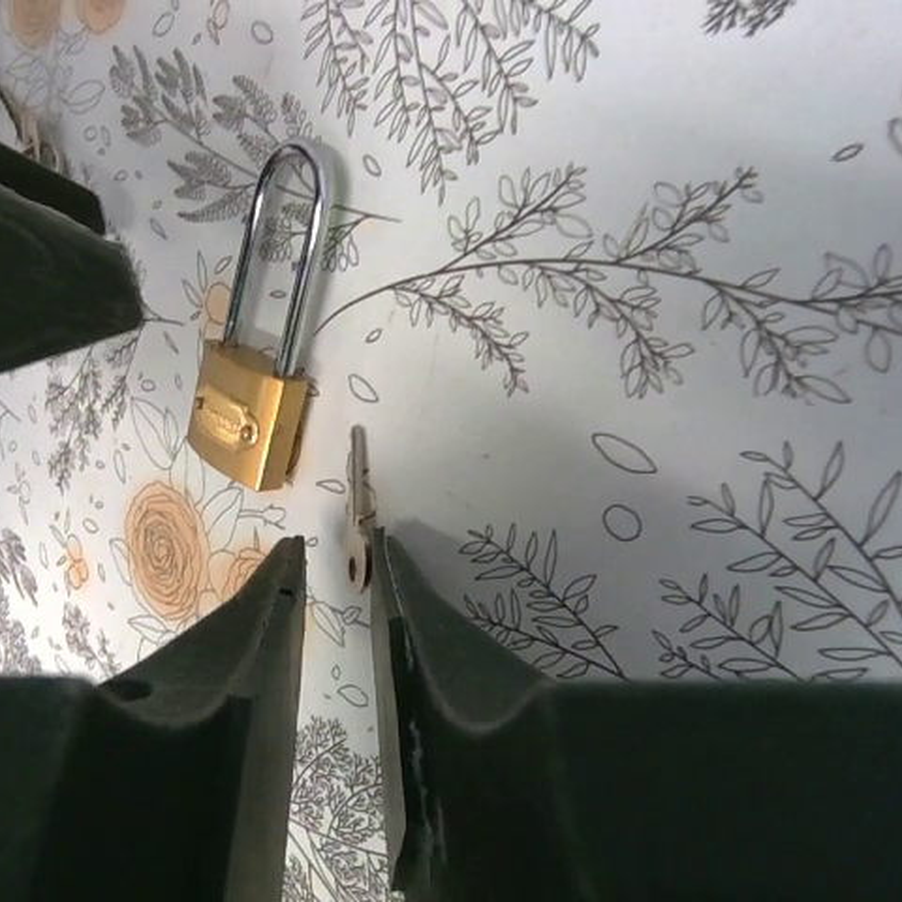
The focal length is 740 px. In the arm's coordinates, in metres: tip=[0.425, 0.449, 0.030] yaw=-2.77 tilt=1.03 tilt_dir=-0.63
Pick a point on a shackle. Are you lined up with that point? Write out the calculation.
Shackle: at (301, 149)
Where the gripper would land if it went straight down: (369, 547)
Offset right in the picture ≈ -0.014 m
Offset up in the picture ≈ 0.084 m
Picture right, in the arm's axes = (cos(yaw), sin(yaw)) = (cos(-2.77), sin(-2.77)) = (-0.932, -0.363)
Picture up, in the arm's axes = (-sin(yaw), cos(yaw)) = (0.363, -0.932)
Move = offset right × picture right + offset up × picture up = -0.014 × (-0.932, -0.363) + 0.084 × (0.363, -0.932) = (0.044, -0.073) m
Target = tip + move = (0.425, 0.449) + (0.044, -0.073) = (0.469, 0.376) m
Length of the move = √(0.044² + (-0.073)²) = 0.085 m
Lined up (within 0.02 m)? 0.085 ≥ 0.02, so no
